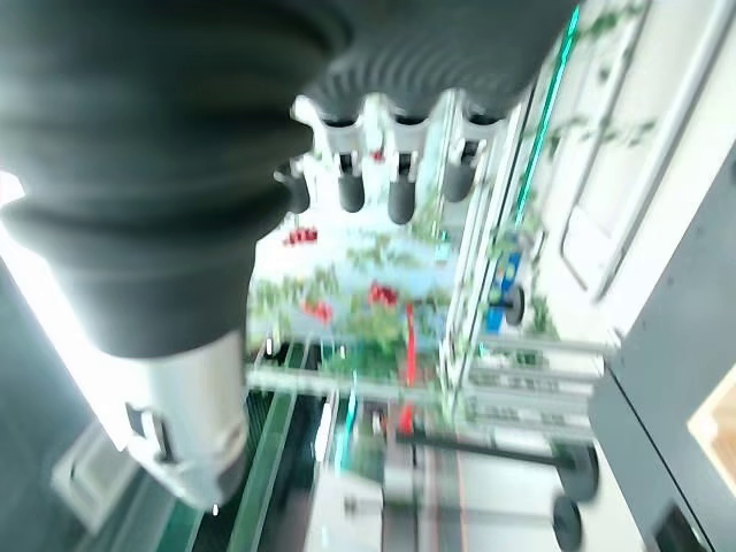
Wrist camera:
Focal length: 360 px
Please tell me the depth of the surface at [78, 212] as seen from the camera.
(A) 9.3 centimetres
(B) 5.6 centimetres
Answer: (B)
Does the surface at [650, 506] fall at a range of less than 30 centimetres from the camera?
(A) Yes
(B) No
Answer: (B)
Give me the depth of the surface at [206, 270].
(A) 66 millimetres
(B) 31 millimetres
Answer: (A)
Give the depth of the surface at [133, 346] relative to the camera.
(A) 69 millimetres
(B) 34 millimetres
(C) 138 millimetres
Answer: (A)
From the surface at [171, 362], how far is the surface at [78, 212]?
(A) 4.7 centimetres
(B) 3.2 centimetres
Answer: (B)
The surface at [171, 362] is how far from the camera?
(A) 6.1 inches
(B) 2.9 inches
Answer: (B)
